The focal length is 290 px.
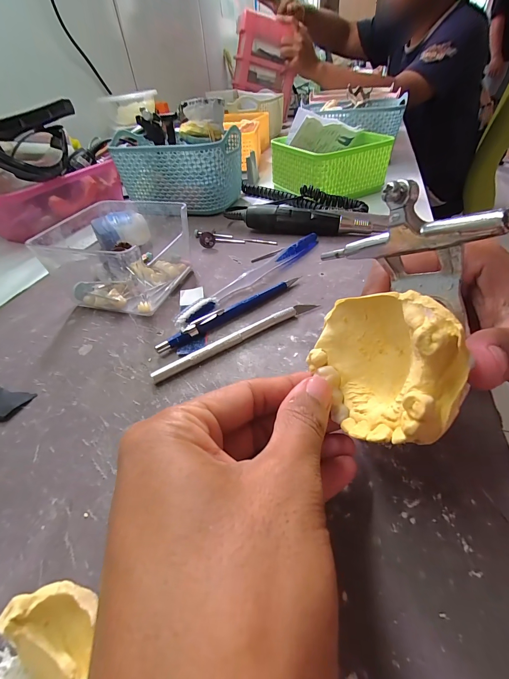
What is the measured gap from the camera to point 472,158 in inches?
45.87

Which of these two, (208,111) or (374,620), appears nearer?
(374,620)

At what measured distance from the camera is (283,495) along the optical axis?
0.08 meters

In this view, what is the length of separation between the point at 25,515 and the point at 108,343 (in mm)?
118

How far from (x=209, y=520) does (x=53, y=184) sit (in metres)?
0.44

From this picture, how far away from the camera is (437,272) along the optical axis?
5.06 inches

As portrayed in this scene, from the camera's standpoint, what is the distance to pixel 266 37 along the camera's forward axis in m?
0.83

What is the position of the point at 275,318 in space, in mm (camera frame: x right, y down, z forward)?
(16, -16, 222)

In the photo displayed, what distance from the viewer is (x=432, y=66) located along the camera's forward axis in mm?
860

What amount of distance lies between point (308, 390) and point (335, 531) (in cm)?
6.2

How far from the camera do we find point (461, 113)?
3.451ft

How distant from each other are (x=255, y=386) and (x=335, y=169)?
0.36m

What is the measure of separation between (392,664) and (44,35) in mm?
800

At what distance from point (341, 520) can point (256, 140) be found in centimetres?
56.5

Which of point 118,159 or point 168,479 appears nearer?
point 168,479

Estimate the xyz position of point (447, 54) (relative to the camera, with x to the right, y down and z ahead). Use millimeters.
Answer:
(547, -804, 827)

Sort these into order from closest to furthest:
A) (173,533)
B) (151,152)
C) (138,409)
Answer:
(173,533)
(138,409)
(151,152)

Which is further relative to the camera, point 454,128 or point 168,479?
point 454,128

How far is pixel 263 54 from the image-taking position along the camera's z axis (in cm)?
85.4

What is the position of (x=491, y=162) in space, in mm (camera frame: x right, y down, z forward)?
(987, -738, 1220)

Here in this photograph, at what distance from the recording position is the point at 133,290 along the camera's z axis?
266mm

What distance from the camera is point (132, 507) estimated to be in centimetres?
7.4

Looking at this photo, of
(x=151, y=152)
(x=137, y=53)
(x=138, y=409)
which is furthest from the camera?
(x=137, y=53)
